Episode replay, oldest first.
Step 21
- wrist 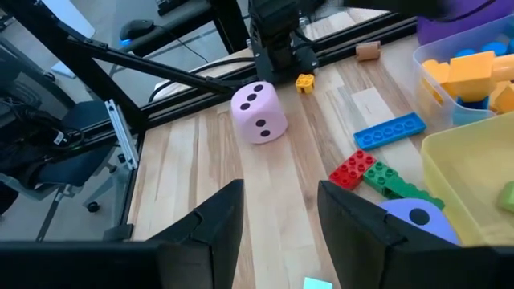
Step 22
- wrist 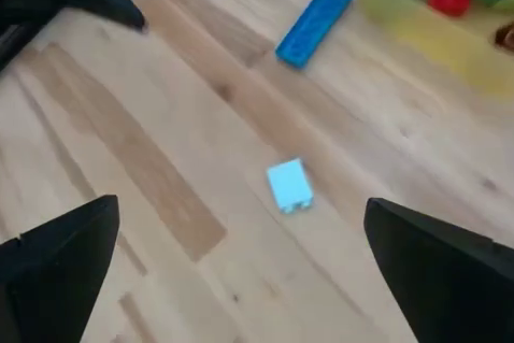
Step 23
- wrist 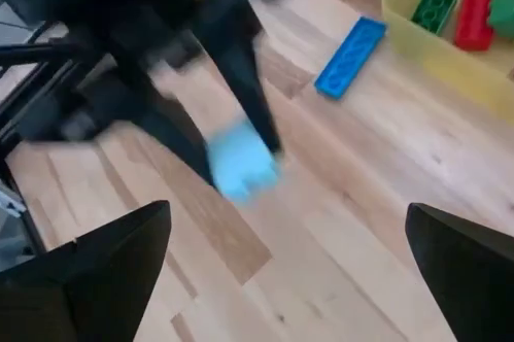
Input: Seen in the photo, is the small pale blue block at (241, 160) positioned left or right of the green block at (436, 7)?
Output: left
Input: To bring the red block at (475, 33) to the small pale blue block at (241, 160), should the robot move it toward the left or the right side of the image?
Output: left
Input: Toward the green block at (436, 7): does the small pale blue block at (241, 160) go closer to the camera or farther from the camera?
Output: farther
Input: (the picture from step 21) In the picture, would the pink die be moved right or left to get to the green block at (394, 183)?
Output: right
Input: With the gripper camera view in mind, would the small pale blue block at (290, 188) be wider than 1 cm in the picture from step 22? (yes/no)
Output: Yes
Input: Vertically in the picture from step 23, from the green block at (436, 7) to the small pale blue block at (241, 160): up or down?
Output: down
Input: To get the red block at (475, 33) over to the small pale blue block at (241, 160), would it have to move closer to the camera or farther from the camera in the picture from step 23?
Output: closer
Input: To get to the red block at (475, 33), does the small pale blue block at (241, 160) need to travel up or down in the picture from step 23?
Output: up
